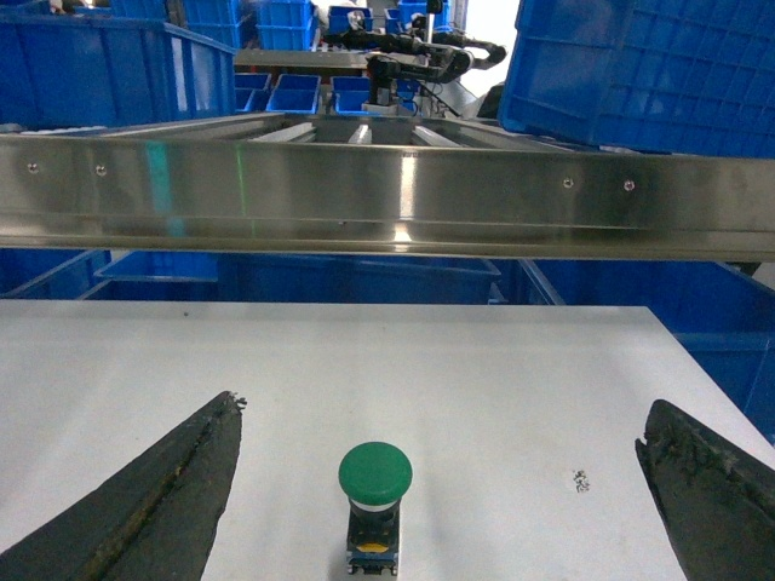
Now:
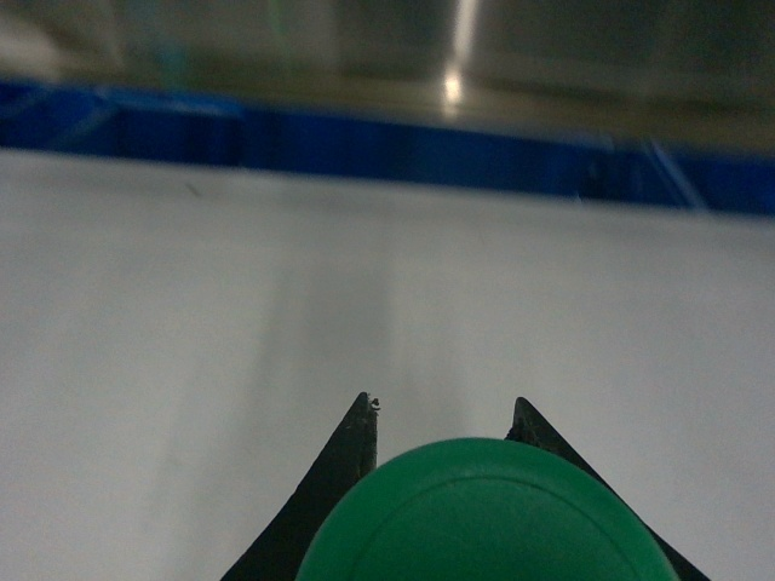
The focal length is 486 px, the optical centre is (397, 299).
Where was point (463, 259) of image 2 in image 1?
[372, 339]
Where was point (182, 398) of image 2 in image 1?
hidden
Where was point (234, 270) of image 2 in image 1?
[216, 356]
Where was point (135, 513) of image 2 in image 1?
hidden
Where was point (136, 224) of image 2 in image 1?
[148, 335]
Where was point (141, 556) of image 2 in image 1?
hidden
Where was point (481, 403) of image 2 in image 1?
[380, 417]
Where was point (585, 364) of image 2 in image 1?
[451, 392]
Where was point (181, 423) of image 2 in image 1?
hidden
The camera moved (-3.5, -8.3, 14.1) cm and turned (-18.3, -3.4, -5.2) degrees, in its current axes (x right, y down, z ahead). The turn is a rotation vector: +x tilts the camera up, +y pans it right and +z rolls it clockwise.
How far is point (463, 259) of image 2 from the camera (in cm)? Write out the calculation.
Same point in image 1: (372, 339)
Lens distortion: small
Corrected for the turn = (372, 339) rotated by (18.3, 3.4, 5.2) degrees = (404, 181)
Shift in y = 181 - 259 = -78 px
Pixels from centre = 181 - 299 = -118 px
Depth = (focal length · move down - pixels from centre · move ahead) / shift = (486 · (-8.3) - (-118) · 14.1) / (-78) = (-4033.8 - (-1663.8)) / (-78) = -2370 / (-78) = 30.4 cm
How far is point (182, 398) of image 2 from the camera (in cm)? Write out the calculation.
Same point in image 1: hidden, so can't triangulate
Depth ≈ 23.4 cm
